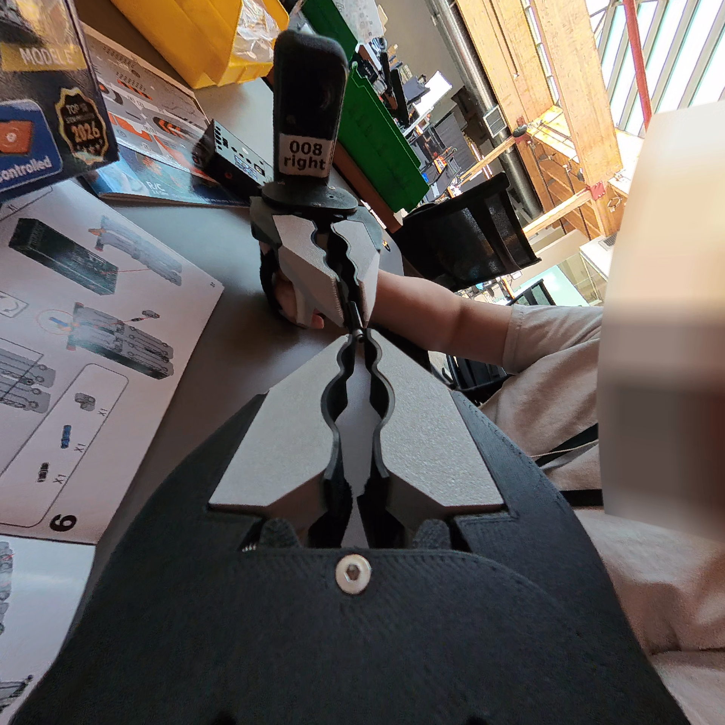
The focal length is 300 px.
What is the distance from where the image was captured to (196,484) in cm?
6.9

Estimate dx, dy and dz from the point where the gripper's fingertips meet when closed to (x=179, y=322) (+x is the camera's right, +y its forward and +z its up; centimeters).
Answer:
(-12.0, 4.7, 1.2)

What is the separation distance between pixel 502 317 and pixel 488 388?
1.278 m

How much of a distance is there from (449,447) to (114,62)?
40.7cm

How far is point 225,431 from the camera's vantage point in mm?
82

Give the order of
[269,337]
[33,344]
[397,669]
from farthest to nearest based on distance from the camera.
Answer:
[269,337] → [33,344] → [397,669]

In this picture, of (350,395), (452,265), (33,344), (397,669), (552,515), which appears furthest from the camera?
(452,265)

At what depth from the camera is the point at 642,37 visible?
452.4cm

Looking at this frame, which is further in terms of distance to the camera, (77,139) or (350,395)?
(350,395)

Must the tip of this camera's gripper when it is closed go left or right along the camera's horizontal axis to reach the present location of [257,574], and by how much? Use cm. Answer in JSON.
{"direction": "left", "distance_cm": 1.7}

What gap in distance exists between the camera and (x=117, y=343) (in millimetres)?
164

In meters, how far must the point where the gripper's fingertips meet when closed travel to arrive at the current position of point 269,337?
0.133

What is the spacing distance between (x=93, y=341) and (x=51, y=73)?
4.62 inches

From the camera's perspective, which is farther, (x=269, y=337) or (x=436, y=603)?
(x=269, y=337)

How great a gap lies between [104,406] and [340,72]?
0.763 feet

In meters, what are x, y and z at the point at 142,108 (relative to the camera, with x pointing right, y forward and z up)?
(-0.190, 0.262, 0.219)

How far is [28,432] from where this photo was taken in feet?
0.395

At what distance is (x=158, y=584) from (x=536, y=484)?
0.077 meters

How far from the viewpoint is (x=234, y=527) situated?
61mm

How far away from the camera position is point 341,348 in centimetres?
11.9

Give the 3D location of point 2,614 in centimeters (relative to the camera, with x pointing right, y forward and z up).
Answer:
(-11.0, 9.3, -7.7)

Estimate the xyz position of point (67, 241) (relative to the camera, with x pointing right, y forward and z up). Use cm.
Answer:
(-16.4, 16.9, 6.7)

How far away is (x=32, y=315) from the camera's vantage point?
0.463ft

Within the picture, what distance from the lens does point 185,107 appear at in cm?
31.2

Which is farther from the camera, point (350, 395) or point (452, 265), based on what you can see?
point (452, 265)

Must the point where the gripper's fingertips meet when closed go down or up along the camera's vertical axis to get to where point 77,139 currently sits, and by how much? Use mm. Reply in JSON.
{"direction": "up", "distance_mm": 95}
